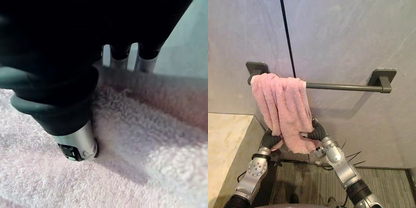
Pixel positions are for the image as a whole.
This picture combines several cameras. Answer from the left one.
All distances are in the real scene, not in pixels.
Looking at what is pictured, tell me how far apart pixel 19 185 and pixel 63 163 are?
3.8 centimetres

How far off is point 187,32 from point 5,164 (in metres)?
0.20

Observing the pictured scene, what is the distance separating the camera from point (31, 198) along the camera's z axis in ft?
0.33

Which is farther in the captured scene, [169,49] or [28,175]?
[169,49]

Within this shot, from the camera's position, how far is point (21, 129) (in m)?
0.10

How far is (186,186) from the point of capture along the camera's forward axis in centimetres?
10.5

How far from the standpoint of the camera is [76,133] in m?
0.08

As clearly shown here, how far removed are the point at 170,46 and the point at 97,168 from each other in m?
0.14

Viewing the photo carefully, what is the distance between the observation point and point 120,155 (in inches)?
4.06

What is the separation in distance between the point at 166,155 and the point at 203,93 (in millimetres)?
54

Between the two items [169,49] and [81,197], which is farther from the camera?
[169,49]

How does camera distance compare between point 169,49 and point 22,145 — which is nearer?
point 22,145

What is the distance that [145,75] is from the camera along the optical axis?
102mm

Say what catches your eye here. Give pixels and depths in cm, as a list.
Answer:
- towel [160, 151]: 9.1 cm

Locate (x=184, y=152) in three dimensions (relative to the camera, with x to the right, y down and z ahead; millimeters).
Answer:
(55, 33, 92)

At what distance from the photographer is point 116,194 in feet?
0.36

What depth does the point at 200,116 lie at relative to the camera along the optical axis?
0.10 meters

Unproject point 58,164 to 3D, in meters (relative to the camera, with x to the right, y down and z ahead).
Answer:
(-0.036, 0.049, 0.102)
